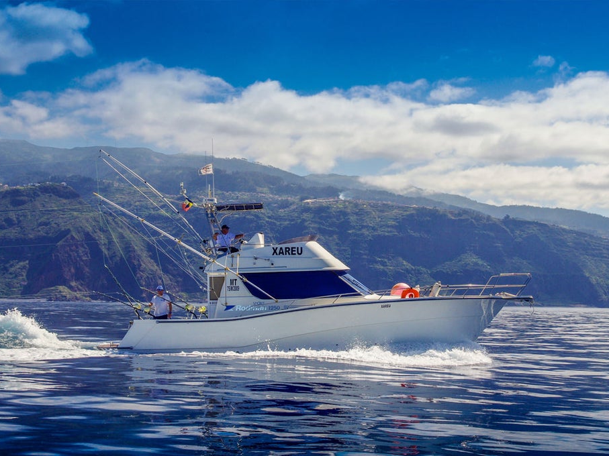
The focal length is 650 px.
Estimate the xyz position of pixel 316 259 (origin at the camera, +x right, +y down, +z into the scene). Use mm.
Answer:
(449, 1162, 24012)

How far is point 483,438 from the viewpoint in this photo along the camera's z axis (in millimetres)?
10380

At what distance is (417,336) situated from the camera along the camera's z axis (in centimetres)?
2164

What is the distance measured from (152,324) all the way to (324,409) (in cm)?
1303

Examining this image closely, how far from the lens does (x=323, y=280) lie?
2387 centimetres

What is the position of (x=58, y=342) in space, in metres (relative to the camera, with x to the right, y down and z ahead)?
(-9.62, 4.48, 25.44)

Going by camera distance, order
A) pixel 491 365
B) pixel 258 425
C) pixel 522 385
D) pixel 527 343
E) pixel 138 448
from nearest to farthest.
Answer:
pixel 138 448 < pixel 258 425 < pixel 522 385 < pixel 491 365 < pixel 527 343

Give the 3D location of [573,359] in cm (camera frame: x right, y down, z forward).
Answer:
(1037, 510, 2486)

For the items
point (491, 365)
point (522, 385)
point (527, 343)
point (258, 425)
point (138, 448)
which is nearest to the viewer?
point (138, 448)

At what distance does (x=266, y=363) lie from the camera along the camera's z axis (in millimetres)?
20265

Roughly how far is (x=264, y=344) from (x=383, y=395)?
8519 mm

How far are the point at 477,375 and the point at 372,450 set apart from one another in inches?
386

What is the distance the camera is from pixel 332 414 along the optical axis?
12.1m

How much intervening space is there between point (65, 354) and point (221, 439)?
1379cm

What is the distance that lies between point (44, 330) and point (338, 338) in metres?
12.4

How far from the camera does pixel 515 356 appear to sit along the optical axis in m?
25.7

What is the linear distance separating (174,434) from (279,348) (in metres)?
12.2

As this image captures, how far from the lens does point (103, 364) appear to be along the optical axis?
19.9m

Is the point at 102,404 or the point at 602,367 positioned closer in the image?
the point at 102,404

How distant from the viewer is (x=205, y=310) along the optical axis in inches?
1026

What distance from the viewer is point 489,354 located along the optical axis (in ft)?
85.0

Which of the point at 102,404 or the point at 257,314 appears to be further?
the point at 257,314
